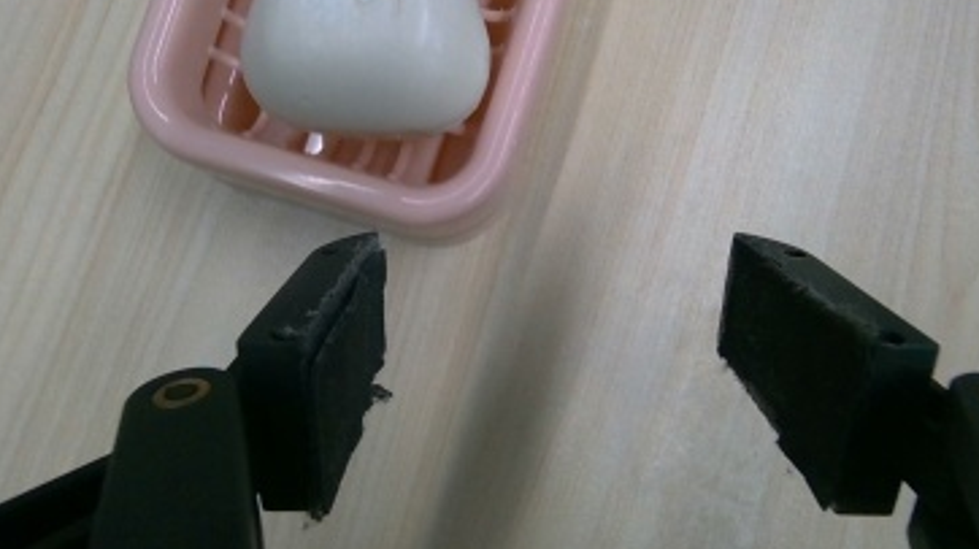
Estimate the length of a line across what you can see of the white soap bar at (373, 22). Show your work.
Actual span: about 4.5 cm
Opposite edges: (250, 22), (482, 22)
Apparent span = 482 - 250 = 232 px
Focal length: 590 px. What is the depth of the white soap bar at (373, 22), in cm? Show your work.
Distance from the camera = focal length * actual span / apparent span = 590 * 4.5 / 232 = 11.4 cm
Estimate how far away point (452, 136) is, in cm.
13.2
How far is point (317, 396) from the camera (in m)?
0.070
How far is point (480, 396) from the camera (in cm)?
15.0
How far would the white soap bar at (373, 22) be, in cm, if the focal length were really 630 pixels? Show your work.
Distance from the camera = focal length * actual span / apparent span = 630 * 4.5 / 232 = 12.2 cm
